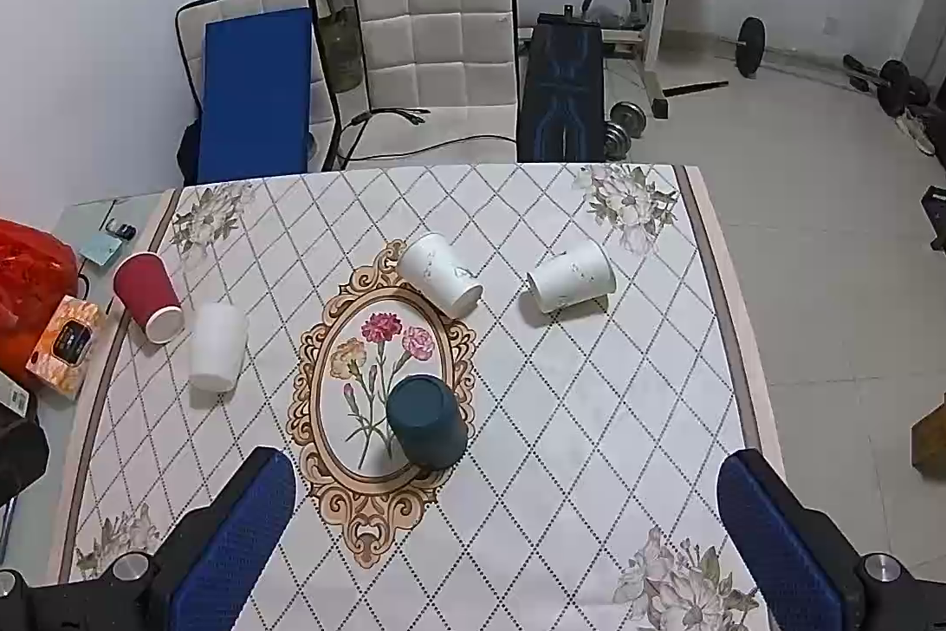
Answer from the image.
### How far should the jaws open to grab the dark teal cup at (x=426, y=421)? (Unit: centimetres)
6.5cm

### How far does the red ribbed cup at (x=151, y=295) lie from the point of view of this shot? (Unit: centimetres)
59.4cm

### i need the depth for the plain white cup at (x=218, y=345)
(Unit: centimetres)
56.0cm

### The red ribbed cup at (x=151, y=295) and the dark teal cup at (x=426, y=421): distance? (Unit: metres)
0.433m

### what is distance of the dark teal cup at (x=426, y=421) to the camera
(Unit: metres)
0.460m

